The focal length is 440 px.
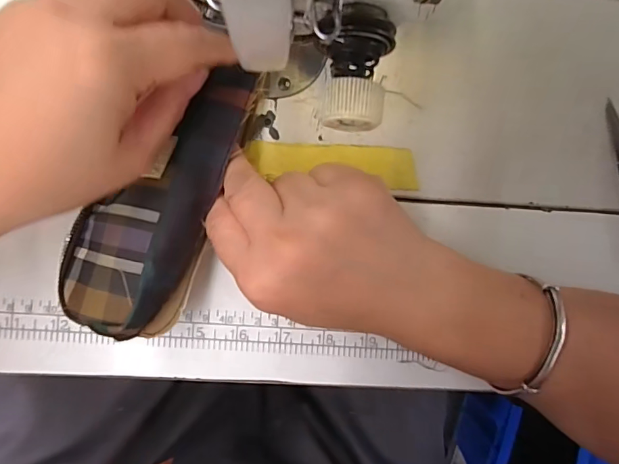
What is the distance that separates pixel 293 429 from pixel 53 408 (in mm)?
215

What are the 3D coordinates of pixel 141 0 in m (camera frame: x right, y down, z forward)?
(-0.070, -0.097, 0.185)

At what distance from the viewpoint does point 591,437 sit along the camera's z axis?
23.0 cm

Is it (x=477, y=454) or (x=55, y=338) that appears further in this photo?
(x=477, y=454)

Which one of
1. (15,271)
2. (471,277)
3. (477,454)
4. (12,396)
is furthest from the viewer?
(477,454)

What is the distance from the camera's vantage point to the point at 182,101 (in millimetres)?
218

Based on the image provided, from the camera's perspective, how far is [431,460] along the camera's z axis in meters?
0.44

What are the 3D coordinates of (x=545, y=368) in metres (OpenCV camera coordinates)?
(0.113, 0.065, 0.210)

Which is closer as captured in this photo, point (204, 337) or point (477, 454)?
point (204, 337)

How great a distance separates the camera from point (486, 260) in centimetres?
26.8

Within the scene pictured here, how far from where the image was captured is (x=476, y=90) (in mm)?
263

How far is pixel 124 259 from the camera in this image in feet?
0.72

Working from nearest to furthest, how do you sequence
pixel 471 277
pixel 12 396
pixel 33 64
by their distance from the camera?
pixel 33 64, pixel 471 277, pixel 12 396

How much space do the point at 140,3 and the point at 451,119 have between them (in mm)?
174

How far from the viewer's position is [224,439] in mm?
376

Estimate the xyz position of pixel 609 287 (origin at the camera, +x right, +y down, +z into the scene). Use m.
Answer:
(0.185, 0.034, 0.272)

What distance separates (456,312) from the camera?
207 millimetres

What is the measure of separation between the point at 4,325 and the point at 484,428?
730mm

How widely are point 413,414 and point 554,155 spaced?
28.7 cm

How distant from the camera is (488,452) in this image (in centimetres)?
72.4

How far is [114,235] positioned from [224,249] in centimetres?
6.1

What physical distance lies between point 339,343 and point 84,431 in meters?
0.28

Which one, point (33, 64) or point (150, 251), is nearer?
point (33, 64)
